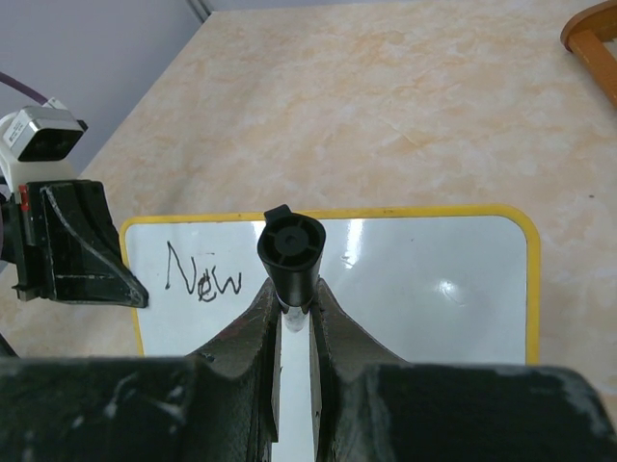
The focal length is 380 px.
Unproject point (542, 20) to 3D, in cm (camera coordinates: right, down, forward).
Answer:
(27.3, -24.9, 43.5)

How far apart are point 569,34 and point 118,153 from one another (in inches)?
26.27

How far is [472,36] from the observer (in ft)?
1.529

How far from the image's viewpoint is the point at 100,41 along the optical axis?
27.15 inches

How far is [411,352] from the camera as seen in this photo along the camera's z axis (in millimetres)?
218

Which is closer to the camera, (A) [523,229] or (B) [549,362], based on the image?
(A) [523,229]

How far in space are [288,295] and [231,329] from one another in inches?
0.66

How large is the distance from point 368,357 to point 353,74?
507mm

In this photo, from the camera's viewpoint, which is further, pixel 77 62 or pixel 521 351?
pixel 77 62

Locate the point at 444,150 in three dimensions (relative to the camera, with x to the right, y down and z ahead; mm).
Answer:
(145, -89, 400)

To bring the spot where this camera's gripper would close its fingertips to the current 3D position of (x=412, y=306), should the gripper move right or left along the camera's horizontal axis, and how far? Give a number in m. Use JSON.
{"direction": "right", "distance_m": 0.063}

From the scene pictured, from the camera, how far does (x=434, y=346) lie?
0.212 meters

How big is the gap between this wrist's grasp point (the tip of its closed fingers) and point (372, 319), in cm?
9.3

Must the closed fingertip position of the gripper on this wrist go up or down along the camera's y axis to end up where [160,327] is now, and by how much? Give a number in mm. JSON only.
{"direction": "down", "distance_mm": 57}

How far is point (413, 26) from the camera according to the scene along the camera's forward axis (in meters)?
0.519

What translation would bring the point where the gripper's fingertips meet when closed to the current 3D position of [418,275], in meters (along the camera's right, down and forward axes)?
(0.065, 0.003, 0.062)

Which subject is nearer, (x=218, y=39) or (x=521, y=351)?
(x=521, y=351)

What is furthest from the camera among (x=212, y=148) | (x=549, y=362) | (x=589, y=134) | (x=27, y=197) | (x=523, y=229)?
(x=212, y=148)

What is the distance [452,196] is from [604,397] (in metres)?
0.198

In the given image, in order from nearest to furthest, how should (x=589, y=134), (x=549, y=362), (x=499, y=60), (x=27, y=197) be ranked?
1. (x=549, y=362)
2. (x=27, y=197)
3. (x=589, y=134)
4. (x=499, y=60)

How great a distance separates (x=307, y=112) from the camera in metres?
0.518

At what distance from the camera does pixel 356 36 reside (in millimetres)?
559

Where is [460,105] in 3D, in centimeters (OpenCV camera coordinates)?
(17.1, -14.5, 42.1)

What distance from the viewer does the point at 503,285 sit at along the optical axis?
7.59 inches

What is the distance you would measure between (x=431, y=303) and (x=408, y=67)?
0.377m

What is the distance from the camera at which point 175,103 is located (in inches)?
26.37

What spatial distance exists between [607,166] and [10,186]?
500 millimetres
